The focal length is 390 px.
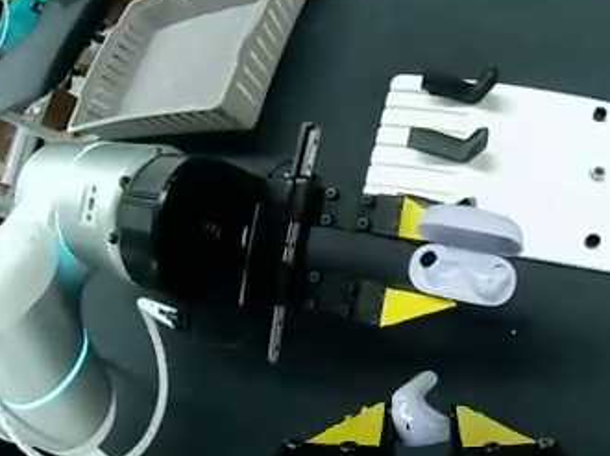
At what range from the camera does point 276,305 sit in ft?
0.681

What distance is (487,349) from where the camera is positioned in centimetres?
27.5

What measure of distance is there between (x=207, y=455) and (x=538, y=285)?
14.96 inches

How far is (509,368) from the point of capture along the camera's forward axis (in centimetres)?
26.4

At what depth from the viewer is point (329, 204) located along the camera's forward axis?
20.7 centimetres

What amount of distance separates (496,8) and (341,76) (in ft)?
0.619

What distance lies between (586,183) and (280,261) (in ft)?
0.829

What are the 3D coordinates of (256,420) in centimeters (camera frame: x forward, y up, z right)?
(35.4, -18.6, -5.8)

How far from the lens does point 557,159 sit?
274 mm

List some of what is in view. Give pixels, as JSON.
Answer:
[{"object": "small white earbud", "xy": [418, 407]}]

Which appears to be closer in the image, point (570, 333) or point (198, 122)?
point (570, 333)

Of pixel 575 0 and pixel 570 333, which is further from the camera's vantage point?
pixel 575 0

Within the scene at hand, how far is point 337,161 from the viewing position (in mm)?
375

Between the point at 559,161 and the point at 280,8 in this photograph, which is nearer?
the point at 559,161

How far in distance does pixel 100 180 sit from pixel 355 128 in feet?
0.794

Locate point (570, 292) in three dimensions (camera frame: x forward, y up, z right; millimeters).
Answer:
(254, -50, 208)

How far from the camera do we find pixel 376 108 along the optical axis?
14.62 inches

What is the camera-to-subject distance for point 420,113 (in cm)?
33.9
